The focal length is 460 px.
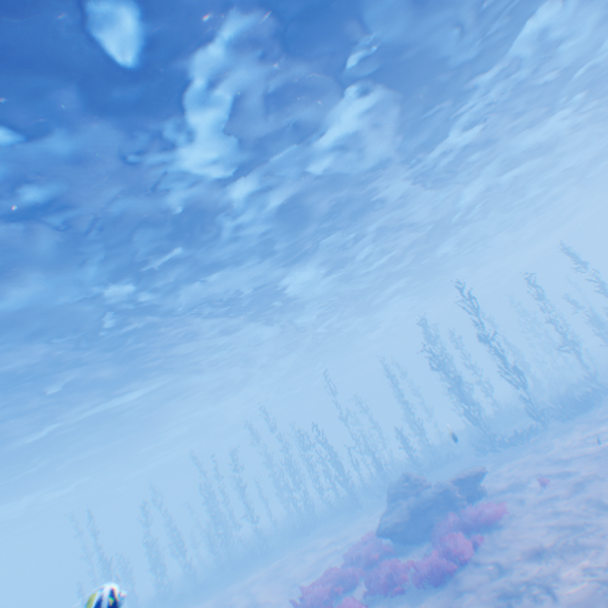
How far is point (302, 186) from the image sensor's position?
17.4 meters

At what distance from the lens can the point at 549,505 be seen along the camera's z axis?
41.3 feet

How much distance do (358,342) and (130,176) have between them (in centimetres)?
4702

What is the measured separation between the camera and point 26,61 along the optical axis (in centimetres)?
855

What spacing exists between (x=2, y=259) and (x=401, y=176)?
620 inches

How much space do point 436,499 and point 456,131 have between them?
47.6 ft

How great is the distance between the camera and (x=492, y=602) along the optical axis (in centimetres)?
937

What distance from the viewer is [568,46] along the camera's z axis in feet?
56.3

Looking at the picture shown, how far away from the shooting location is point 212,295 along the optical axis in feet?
74.8

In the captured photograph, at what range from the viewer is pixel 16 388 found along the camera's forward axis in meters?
21.9

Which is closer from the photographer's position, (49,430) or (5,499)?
(49,430)

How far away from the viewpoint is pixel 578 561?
9107 millimetres

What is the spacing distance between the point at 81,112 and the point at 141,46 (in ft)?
6.84

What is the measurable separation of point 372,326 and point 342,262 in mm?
25834

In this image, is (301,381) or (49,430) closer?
(49,430)

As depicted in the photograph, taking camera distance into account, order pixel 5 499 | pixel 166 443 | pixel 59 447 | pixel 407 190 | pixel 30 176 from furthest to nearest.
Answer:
pixel 166 443
pixel 5 499
pixel 59 447
pixel 407 190
pixel 30 176

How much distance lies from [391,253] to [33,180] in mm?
23080

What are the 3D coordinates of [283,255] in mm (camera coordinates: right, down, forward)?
(-979, -2487, 22462)

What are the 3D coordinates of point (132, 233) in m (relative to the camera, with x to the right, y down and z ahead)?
(-5.64, -2.38, 15.13)

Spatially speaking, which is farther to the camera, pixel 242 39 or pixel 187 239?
pixel 187 239

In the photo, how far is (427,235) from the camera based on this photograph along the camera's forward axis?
1207 inches

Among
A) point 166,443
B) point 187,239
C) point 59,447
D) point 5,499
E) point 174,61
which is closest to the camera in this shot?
point 174,61

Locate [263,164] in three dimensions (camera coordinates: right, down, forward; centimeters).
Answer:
(-133, -468, 1500)
